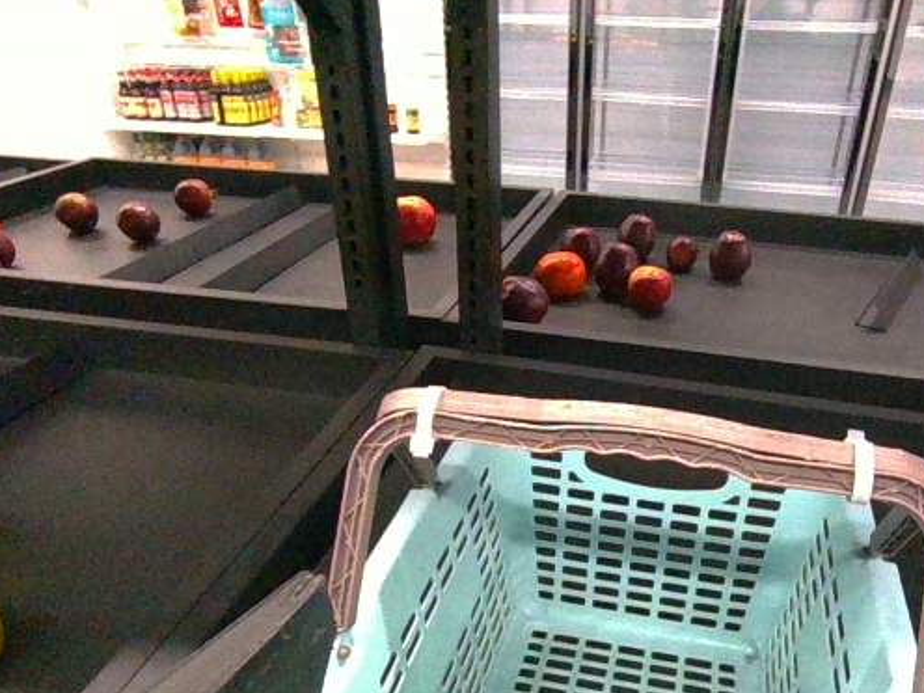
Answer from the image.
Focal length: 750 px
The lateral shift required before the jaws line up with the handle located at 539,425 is 0.02 metres left.
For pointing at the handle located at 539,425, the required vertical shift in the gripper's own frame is down.
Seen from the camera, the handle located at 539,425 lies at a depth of 0.34 metres.
